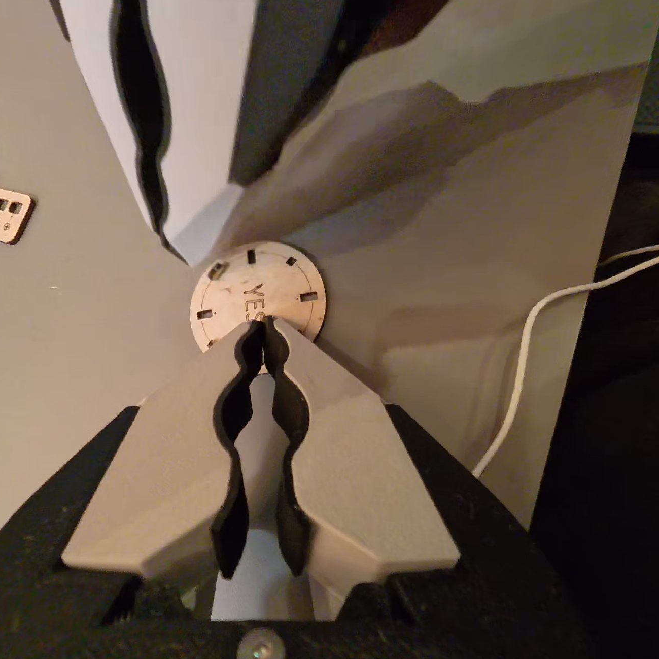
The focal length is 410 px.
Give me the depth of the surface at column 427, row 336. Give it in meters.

approximately 0.148 m

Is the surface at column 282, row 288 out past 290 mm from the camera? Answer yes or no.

no

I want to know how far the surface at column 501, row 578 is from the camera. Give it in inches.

approximately 2.5 in

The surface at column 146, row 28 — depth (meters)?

approximately 0.081 m

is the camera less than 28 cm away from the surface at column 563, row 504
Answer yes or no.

yes

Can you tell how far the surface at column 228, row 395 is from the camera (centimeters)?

approximately 9.6 cm

